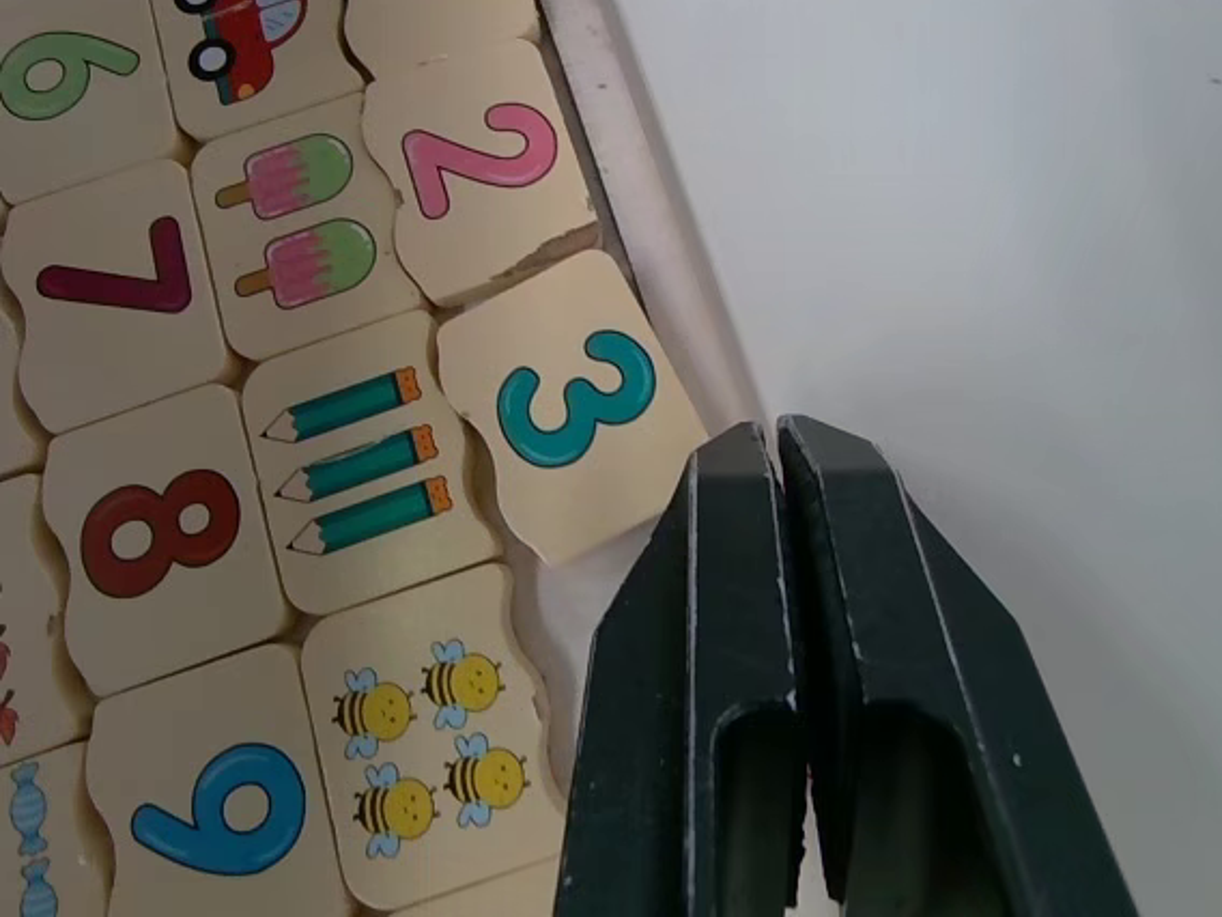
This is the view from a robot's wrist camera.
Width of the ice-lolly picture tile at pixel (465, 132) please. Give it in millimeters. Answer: 25 millimeters.
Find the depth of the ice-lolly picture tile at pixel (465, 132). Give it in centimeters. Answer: 11.9 centimeters.
